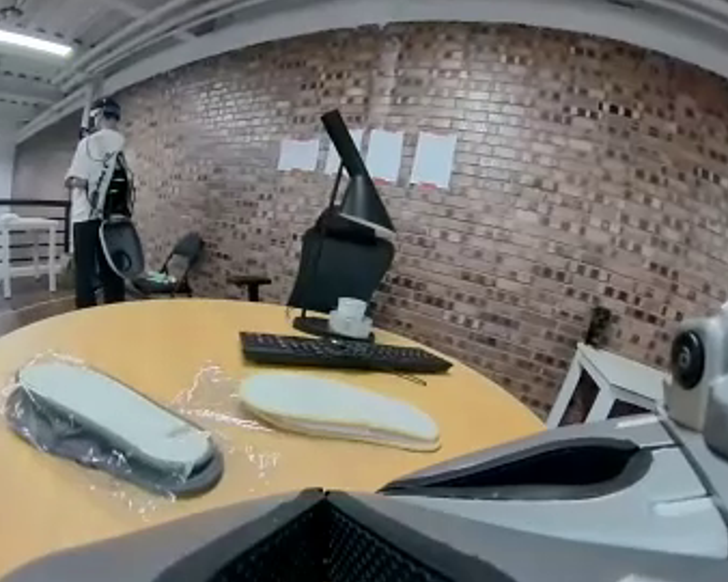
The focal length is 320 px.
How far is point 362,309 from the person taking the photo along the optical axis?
824 millimetres

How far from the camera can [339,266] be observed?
65.55 inches

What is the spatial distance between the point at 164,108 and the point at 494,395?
3.659 m

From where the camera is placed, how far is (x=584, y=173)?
1.535 meters

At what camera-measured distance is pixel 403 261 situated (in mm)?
1933

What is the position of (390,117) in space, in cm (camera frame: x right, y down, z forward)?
(17.8, -105.4, 190.4)

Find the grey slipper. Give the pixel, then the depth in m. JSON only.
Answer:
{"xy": [113, 421], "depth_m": 0.238}

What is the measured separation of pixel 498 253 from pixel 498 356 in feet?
1.853

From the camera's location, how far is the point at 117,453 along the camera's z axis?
221 mm

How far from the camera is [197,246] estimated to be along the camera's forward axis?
7.923 feet

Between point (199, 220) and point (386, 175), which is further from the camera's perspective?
point (199, 220)

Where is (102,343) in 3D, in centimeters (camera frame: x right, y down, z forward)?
(-46.0, 8.2, 45.9)

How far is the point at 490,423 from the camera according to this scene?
1.691 feet

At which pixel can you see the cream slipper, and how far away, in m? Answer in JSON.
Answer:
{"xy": [339, 412], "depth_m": 0.386}

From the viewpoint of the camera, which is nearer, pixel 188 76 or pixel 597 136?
pixel 597 136

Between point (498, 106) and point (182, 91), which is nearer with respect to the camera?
point (498, 106)

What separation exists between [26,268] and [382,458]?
4857mm

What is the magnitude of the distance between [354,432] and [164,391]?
0.866 feet

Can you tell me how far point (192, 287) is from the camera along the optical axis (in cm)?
265.5
